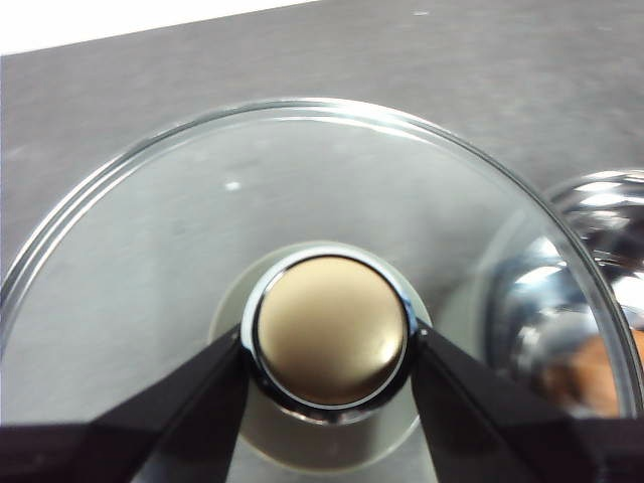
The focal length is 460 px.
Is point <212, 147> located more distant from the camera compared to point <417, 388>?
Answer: Yes
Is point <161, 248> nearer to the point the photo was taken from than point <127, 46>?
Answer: Yes
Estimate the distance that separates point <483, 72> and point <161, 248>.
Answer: About 40.0 cm, straight-line.
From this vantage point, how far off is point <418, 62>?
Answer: It's roughly 54.0 cm from the lens.
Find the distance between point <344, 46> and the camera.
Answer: It's roughly 55.9 cm from the lens.
